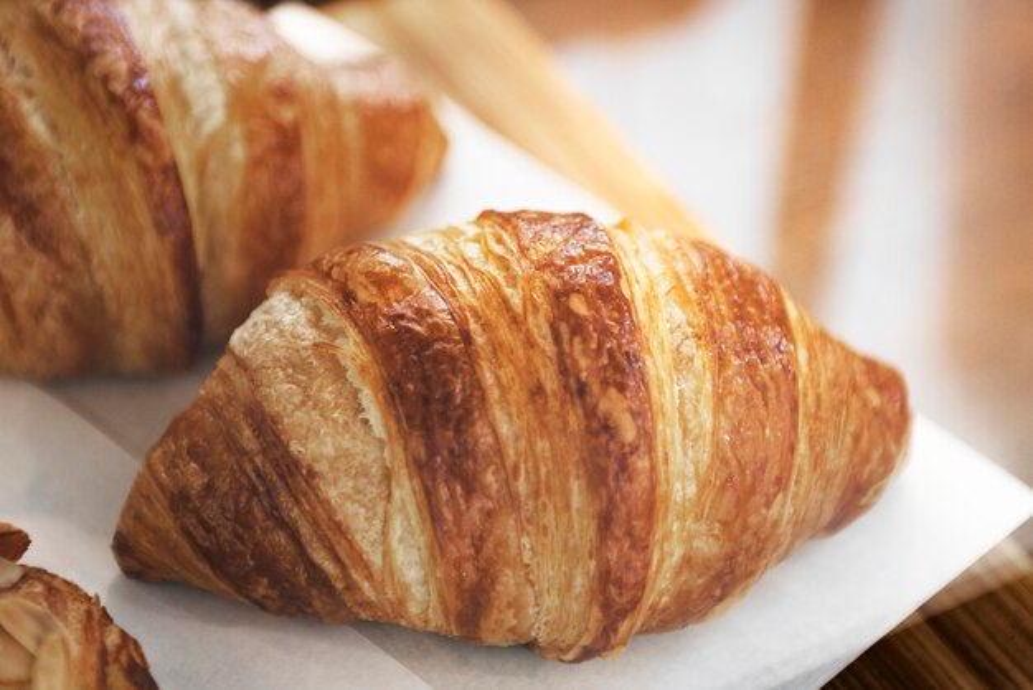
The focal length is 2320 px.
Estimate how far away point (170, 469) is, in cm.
43.3
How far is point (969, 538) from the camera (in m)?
0.460
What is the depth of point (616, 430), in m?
0.409
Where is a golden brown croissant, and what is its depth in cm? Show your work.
Location: (517, 436)
Opposite edges: (141, 476), (906, 403)
Size in pixels = √((906 − 141)² + (476 − 403)²) = 768 px
True size ≈ 14.0 cm
Depth = focal length × true size ÷ size in pixels = 2320 × 14.0 ÷ 768 = 42.3 cm
